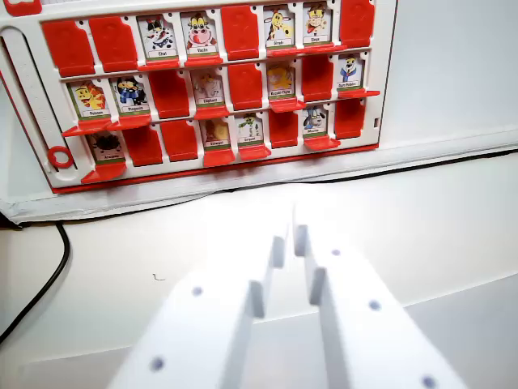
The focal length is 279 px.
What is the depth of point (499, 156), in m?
0.323
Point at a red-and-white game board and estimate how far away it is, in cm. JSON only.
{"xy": [23, 73], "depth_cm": 20.7}
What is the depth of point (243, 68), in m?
0.231
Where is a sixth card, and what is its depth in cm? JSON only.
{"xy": [278, 27], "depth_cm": 22.5}
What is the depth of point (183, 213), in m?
0.275
